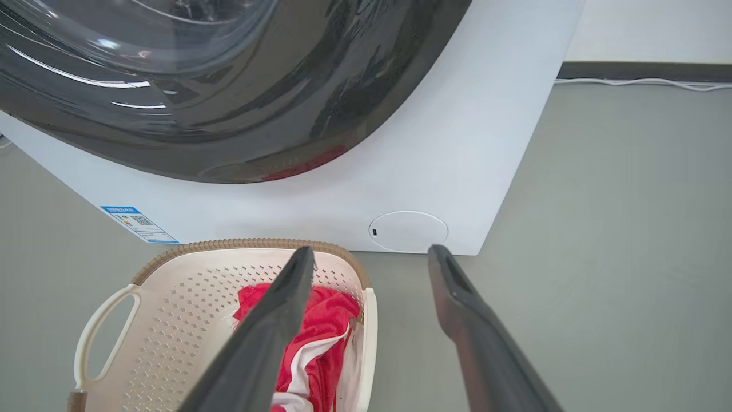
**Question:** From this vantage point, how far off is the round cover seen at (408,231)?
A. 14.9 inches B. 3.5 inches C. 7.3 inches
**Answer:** A

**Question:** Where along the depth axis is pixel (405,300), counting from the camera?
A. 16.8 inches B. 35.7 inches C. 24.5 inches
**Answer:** A

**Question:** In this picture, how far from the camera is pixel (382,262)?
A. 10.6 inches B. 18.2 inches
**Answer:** B

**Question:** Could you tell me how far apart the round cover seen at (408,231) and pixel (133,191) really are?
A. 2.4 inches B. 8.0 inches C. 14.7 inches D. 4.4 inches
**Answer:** C

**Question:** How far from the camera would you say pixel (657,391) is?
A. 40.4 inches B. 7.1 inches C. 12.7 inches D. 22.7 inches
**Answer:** C

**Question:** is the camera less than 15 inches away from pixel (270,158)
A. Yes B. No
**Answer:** A

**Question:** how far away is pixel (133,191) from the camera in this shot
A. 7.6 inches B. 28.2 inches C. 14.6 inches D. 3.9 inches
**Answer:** C

